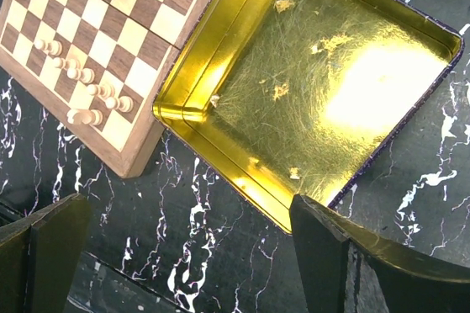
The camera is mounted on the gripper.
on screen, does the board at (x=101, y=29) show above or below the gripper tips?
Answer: above
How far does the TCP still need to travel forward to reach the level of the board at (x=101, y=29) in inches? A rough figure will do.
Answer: 11 inches
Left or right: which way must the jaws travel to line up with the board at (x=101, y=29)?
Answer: left
